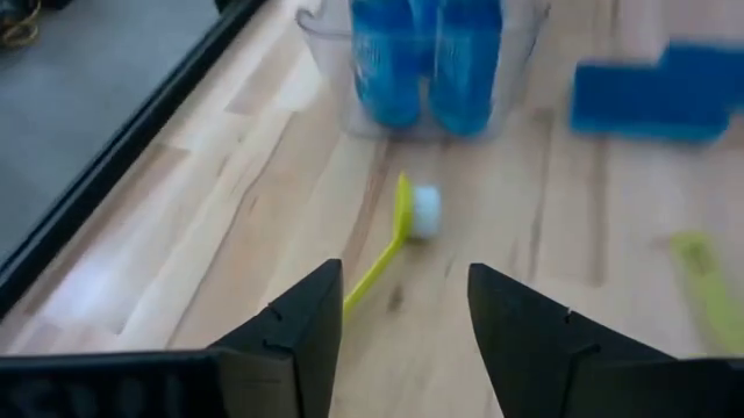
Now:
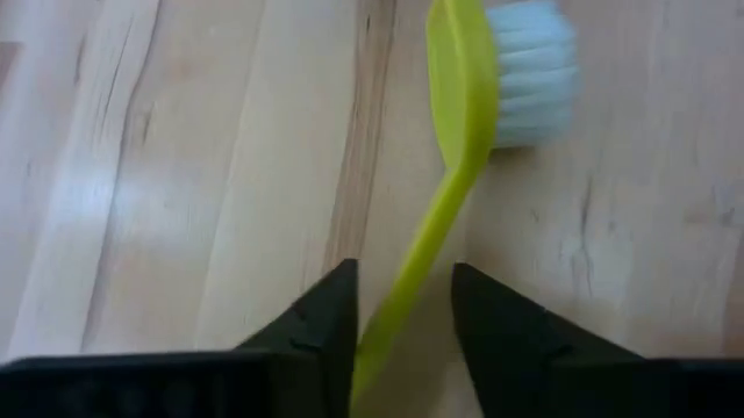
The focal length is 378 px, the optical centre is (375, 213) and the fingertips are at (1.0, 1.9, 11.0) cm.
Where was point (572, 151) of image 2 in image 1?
[444, 248]
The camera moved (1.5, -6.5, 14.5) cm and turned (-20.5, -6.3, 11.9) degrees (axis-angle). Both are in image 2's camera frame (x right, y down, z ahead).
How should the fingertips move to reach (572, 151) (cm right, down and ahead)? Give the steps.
Same point in image 1: (444, 248)
Lens distortion: small
With the camera's turn undone = (444, 248) rotated by (20.5, 6.3, -11.9) degrees = (483, 89)
Shift in x = 483 - 572 = -89 px
Pixels from centre = 483 - 375 = 108 px
Depth = (focal length * move right - pixels from centre * move ahead) / shift = (378 * 1.5 - 108 * 14.5) / (-89) = (567 - 1566) / (-89) = -999 / (-89) = 11.2 cm
Right of the camera = (x - centre x) * depth / focal length = (572 - 375) * 11.2 / 378 = 5.8 cm
Down from the camera = (y - centre y) * depth / focal length = (151 - 213) * 11.2 / 378 = -1.8 cm
Offset = (right, down, depth) - fingertips = (5.8, -1.8, 11.2) - (1.0, 1.9, 11.0) = (4.8, -3.7, 0.2) cm
Between the fingers? no
